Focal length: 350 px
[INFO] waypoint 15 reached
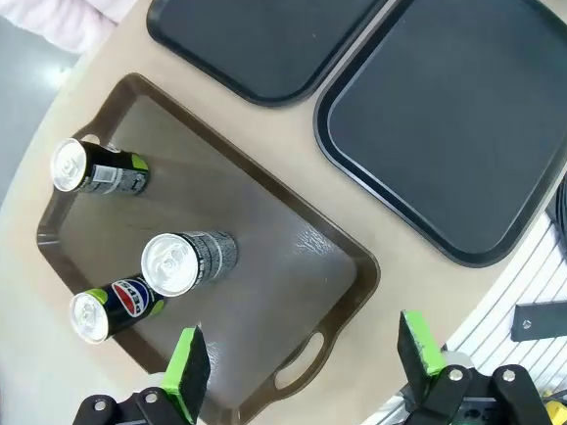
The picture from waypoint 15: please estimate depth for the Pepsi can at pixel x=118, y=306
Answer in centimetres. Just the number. 30.9
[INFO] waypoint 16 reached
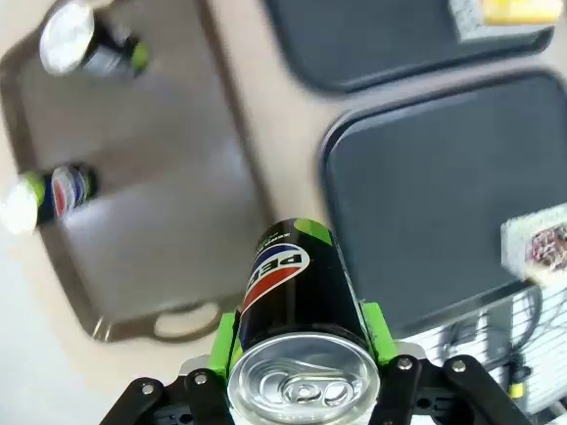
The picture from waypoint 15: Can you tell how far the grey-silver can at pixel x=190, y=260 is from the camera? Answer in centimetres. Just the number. 27.1
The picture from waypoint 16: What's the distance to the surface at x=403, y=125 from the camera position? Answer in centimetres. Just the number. 34.7
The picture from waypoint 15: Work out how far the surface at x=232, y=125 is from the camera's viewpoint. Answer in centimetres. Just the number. 39.1
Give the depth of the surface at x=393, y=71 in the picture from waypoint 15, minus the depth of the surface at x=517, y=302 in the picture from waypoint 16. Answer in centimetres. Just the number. -19.1
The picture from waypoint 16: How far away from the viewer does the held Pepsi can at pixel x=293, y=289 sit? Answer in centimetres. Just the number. 12.5
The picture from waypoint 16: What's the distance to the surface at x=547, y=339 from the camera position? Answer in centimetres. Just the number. 57.4
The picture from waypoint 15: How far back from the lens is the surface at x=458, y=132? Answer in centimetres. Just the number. 34.7
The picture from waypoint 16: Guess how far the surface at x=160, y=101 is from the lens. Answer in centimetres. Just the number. 34.4
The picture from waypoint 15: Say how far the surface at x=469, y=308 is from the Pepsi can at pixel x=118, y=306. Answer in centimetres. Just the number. 37.1
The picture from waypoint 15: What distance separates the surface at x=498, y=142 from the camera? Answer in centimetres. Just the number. 33.9
